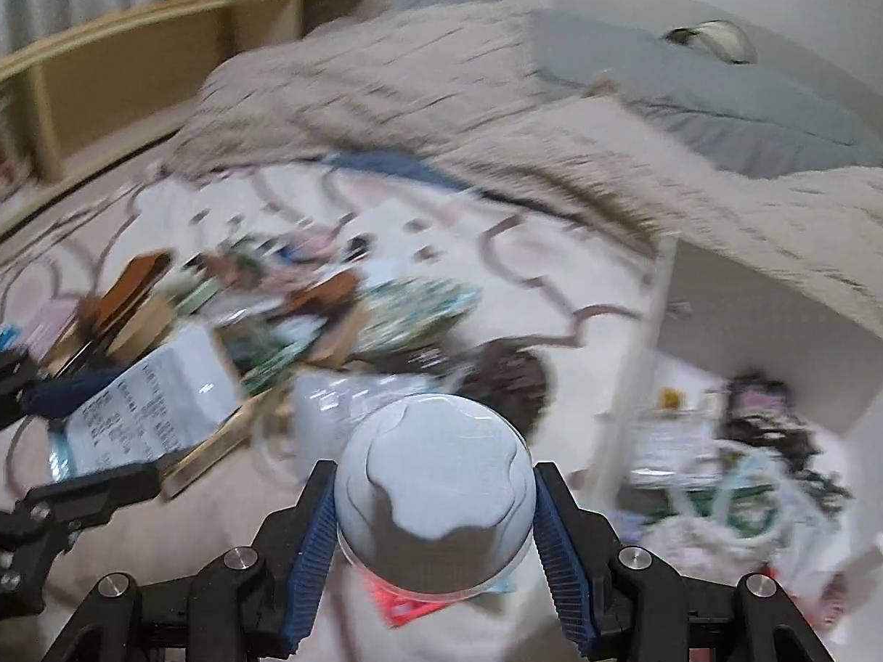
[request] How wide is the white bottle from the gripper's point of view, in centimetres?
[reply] ~4.8 centimetres
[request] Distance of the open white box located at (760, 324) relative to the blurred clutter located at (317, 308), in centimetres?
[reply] ~35.0 centimetres
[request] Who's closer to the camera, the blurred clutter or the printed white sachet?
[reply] The printed white sachet
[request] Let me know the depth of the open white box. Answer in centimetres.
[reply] ~28.4 centimetres
